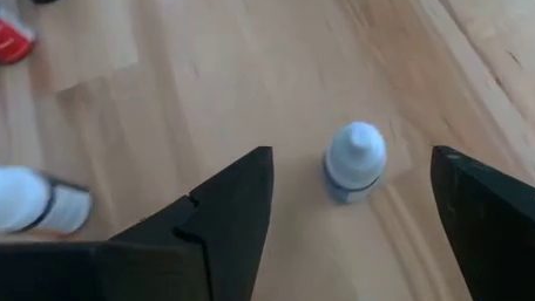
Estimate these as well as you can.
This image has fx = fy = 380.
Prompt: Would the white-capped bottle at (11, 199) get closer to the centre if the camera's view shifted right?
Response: no

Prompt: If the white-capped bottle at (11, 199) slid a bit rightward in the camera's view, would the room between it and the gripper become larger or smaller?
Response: smaller

